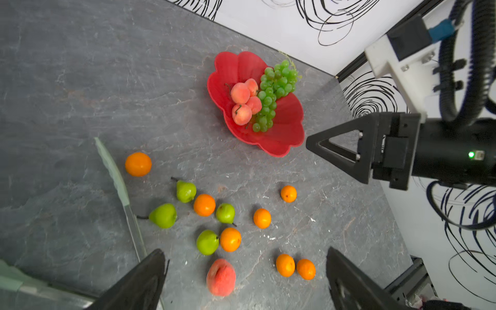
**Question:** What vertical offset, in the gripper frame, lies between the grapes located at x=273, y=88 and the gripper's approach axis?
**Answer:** 3.3 centimetres up

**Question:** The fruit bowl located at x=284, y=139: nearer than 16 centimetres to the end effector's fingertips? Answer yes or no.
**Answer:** No

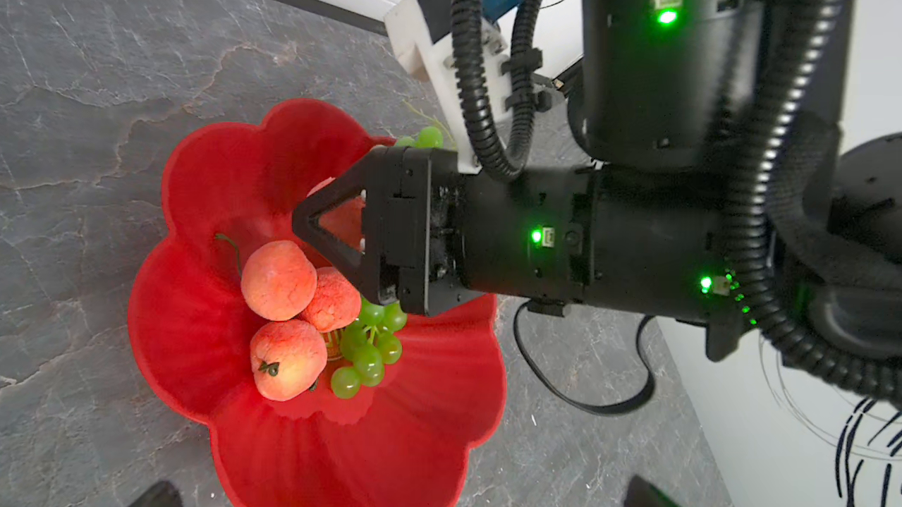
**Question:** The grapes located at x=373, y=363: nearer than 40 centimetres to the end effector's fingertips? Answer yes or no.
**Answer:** Yes

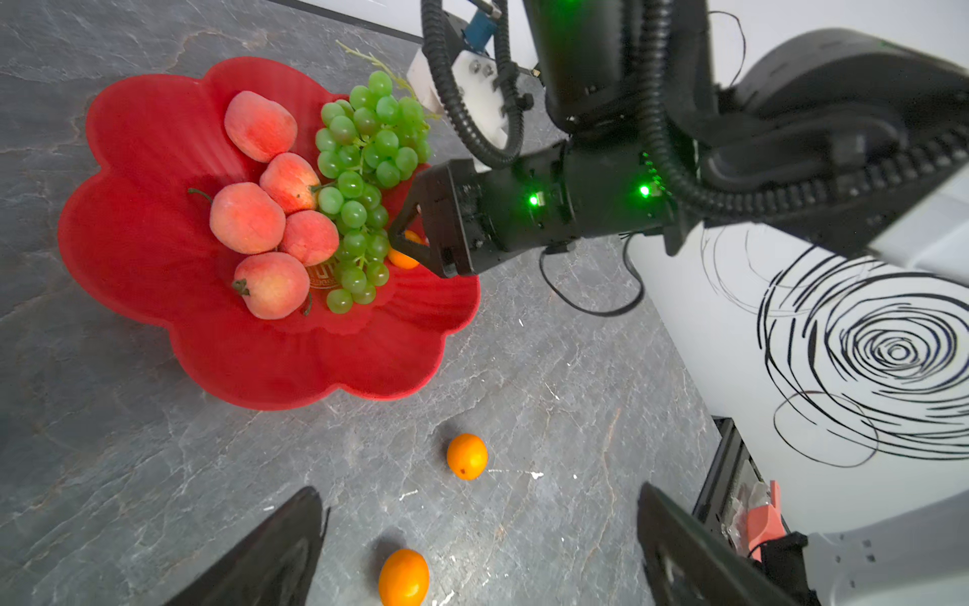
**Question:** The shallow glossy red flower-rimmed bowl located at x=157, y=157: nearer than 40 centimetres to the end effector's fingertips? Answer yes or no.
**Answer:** Yes

